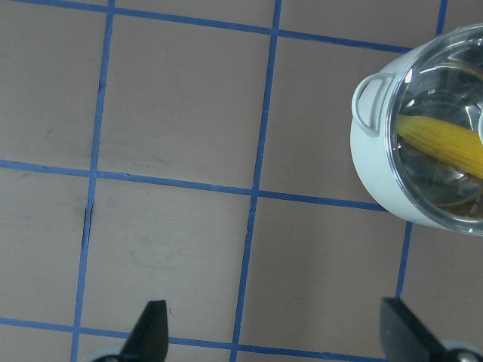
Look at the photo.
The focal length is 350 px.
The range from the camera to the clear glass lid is 17.3in.
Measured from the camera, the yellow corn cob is 17.1in away.
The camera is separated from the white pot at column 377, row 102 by 16.1in.
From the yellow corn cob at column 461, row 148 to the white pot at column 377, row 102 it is 5.0in.
